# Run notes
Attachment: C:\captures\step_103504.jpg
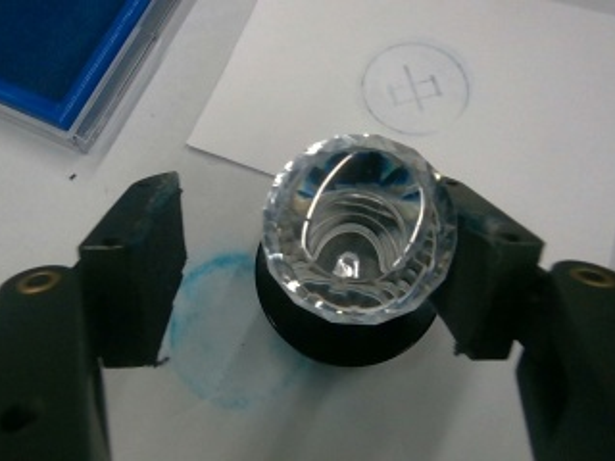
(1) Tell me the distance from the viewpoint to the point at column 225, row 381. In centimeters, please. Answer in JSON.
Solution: {"estimate_cm": 13.1}
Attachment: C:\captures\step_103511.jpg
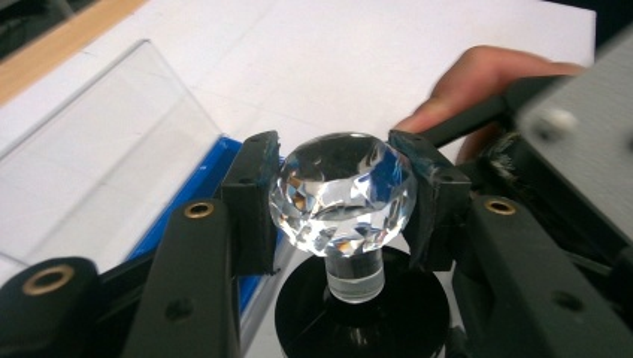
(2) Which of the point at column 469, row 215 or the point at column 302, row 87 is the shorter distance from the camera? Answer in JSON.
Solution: {"estimate": "point at column 469, row 215"}
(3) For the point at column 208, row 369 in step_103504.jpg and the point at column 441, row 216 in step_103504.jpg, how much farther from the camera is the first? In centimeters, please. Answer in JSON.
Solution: {"estimate_cm": 4.4}
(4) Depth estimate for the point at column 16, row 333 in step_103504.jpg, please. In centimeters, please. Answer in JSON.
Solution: {"estimate_cm": 6.0}
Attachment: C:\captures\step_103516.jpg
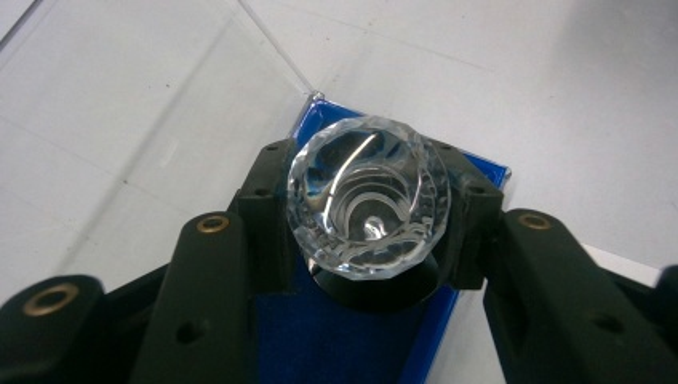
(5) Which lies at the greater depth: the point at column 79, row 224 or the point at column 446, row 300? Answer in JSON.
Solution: {"estimate": "point at column 79, row 224"}
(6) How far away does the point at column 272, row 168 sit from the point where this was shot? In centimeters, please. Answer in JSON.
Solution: {"estimate_cm": 9.3}
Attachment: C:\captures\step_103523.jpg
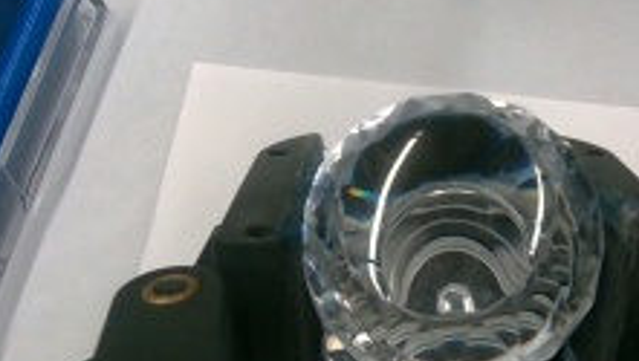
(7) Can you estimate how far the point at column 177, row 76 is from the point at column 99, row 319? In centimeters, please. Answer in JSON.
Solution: {"estimate_cm": 6.0}
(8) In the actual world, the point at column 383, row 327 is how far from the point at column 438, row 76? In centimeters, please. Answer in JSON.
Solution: {"estimate_cm": 8.1}
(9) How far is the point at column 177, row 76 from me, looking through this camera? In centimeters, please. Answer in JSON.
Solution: {"estimate_cm": 16.0}
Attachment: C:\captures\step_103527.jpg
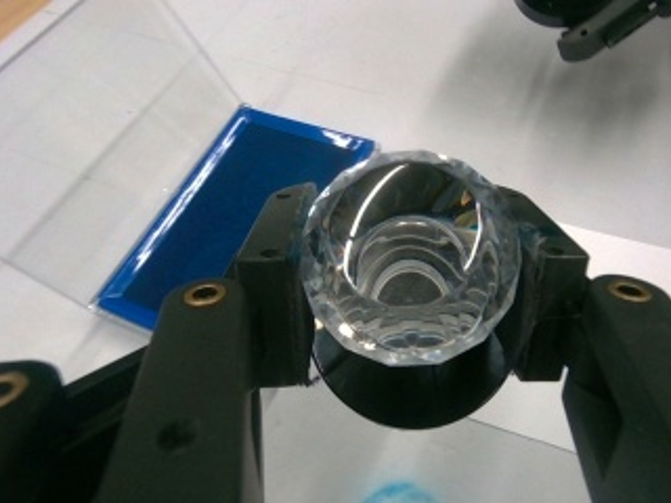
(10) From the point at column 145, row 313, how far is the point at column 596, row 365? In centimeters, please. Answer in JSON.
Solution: {"estimate_cm": 18.6}
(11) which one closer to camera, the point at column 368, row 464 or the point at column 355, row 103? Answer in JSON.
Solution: {"estimate": "point at column 368, row 464"}
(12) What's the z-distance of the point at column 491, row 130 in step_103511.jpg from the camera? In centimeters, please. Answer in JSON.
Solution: {"estimate_cm": 12.1}
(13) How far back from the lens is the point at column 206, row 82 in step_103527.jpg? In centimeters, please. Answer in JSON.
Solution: {"estimate_cm": 30.5}
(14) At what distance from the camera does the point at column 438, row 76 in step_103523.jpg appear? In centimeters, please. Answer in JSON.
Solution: {"estimate_cm": 14.7}
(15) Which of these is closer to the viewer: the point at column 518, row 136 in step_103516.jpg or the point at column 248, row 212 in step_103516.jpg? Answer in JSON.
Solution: {"estimate": "point at column 248, row 212 in step_103516.jpg"}
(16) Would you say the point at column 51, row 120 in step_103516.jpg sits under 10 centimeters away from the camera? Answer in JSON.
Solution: {"estimate": false}
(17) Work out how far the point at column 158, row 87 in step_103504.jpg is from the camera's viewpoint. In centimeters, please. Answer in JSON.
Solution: {"estimate_cm": 15.9}
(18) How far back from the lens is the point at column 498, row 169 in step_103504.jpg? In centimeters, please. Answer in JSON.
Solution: {"estimate_cm": 15.1}
